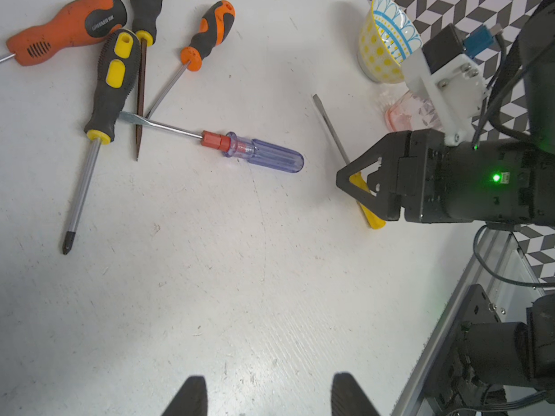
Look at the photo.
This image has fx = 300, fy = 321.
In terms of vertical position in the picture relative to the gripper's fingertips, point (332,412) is further down.
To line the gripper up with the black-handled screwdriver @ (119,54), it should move 95 mm left and 83 mm up.
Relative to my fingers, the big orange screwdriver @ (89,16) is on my left.
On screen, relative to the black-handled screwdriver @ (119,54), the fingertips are lower.
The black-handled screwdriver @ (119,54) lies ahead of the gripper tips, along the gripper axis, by 177 mm.
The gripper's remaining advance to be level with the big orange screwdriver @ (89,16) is 187 mm.
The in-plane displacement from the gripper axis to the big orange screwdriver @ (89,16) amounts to 116 mm left and 105 mm up.
